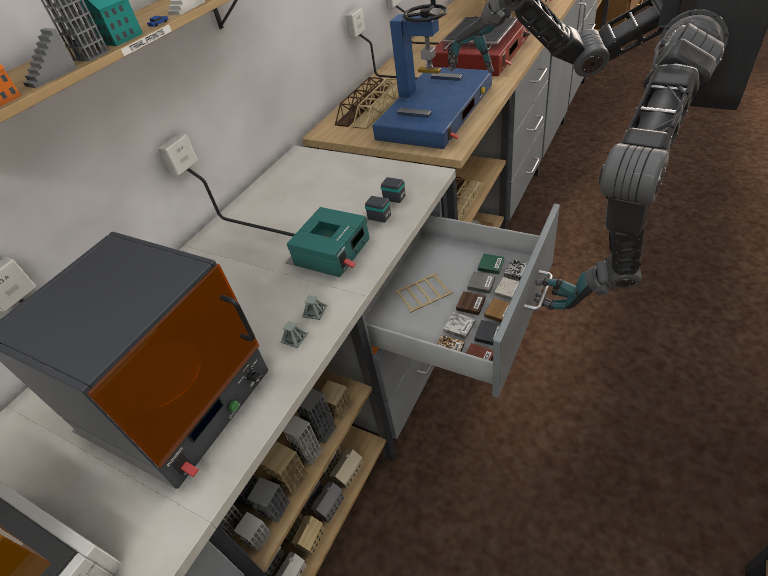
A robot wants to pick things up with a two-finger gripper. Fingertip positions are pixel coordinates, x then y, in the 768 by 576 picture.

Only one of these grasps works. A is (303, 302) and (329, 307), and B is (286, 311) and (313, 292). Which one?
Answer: A

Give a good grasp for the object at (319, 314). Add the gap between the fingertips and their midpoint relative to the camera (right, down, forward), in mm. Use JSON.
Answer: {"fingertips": [[298, 317], [325, 298]], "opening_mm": 82, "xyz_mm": [-177, 48, 1248]}

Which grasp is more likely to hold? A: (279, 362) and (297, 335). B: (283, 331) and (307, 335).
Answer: B

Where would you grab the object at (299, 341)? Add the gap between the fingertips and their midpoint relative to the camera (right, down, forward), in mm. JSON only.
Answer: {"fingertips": [[283, 346], [301, 323]], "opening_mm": 75, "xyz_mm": [-215, 111, 1192]}

